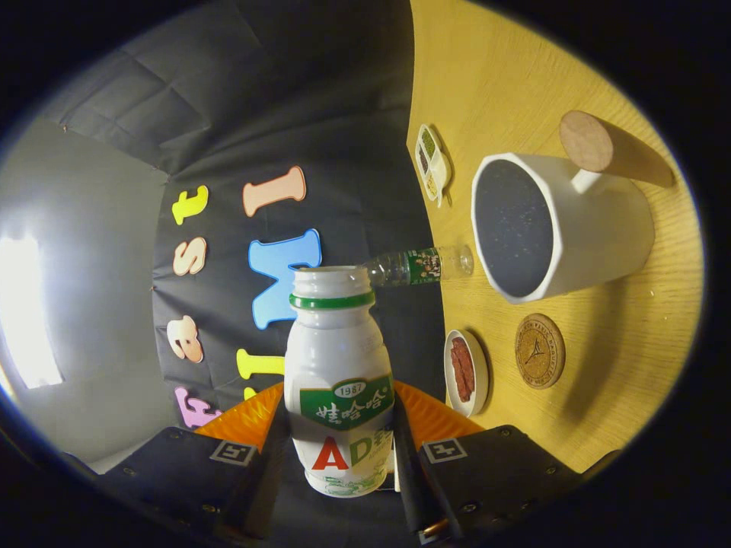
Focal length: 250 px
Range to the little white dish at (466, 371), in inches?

~17.0 inches

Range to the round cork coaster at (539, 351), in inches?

~8.4 inches

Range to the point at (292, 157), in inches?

~35.0 inches

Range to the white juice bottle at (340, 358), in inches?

~3.7 inches

